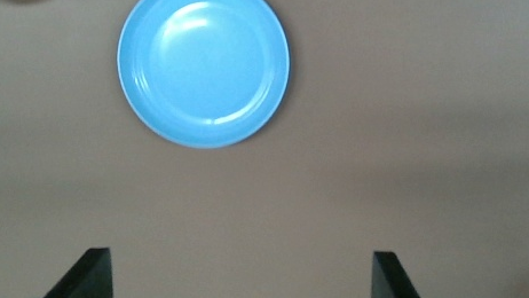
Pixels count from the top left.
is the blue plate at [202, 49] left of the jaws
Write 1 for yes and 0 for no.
1
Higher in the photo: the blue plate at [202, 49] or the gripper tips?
the blue plate at [202, 49]
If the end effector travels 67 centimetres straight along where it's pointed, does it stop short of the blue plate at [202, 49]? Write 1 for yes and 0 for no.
0
